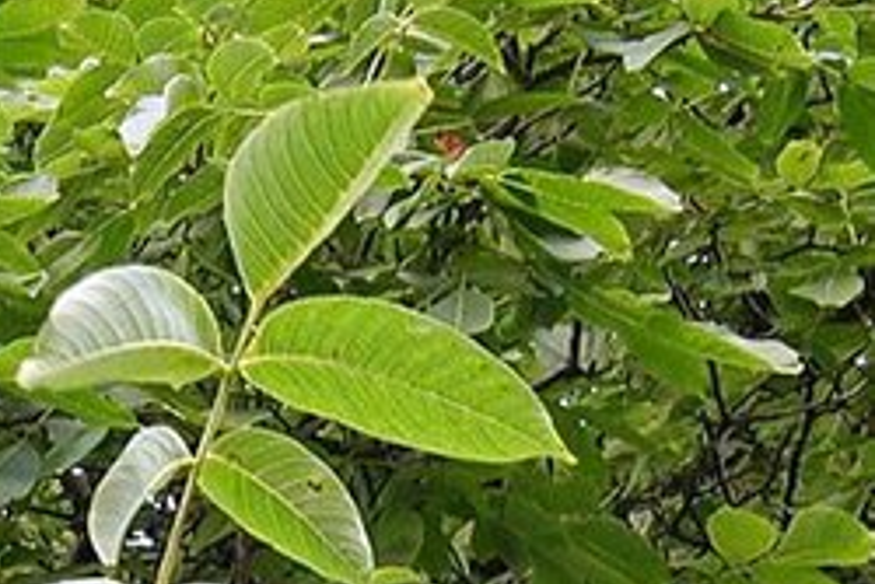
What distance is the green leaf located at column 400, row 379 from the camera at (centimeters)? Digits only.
138.5
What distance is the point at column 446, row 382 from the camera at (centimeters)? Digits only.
138.3
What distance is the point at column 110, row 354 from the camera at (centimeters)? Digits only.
136.7
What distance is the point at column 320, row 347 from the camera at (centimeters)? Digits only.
139.9
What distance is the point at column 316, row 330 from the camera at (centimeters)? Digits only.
139.7
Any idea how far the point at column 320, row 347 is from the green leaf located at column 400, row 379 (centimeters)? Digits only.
3.4
